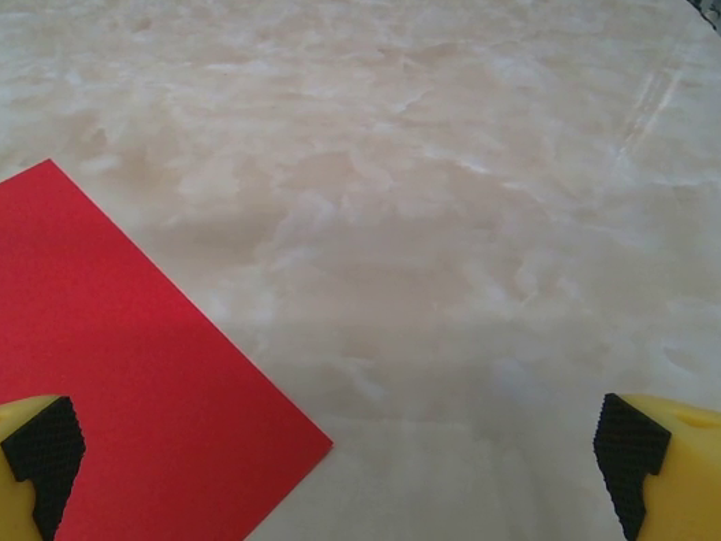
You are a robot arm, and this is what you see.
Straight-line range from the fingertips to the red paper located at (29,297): 160 millimetres.
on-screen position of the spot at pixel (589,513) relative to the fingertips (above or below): Below.
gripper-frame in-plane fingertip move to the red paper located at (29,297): Left 117 millimetres, down 43 millimetres.
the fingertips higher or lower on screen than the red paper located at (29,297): Lower.
